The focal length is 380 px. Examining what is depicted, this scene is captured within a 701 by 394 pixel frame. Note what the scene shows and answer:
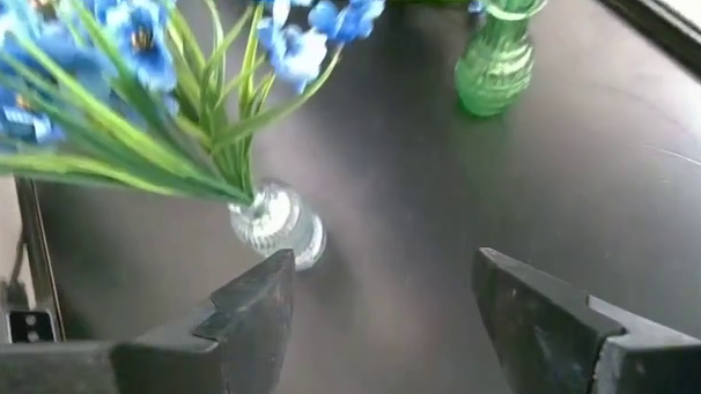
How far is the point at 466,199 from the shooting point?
0.382 m

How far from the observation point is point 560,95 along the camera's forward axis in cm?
40.8

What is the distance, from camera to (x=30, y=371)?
0.035 metres

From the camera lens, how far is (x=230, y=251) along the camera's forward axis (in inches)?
15.82

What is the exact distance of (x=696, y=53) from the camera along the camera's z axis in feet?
1.290

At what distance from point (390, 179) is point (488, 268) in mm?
311

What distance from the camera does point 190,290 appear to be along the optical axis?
393 mm

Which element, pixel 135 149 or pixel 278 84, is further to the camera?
pixel 278 84

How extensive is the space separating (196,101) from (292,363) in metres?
0.263

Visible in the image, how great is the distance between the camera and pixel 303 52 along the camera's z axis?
0.140 meters

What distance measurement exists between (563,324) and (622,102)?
0.431 meters

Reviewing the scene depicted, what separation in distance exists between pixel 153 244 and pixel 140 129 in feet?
0.964

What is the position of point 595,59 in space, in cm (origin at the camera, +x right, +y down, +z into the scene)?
(27.6, -15.5, 41.8)

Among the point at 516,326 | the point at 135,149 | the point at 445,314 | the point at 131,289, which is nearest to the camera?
the point at 516,326

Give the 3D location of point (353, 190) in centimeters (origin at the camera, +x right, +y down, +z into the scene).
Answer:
(0.3, -0.7, 40.5)

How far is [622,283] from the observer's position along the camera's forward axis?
33.0 centimetres

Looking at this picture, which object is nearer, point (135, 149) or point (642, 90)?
point (135, 149)

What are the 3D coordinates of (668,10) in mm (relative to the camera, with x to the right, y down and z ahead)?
(350, -206, 408)

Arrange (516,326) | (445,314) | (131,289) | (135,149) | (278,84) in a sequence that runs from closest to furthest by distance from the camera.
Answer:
(516,326), (135,149), (445,314), (131,289), (278,84)

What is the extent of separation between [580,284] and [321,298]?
240 mm

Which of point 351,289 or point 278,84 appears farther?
point 278,84

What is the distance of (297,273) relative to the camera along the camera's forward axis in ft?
1.251

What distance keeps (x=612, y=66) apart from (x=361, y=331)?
0.395m
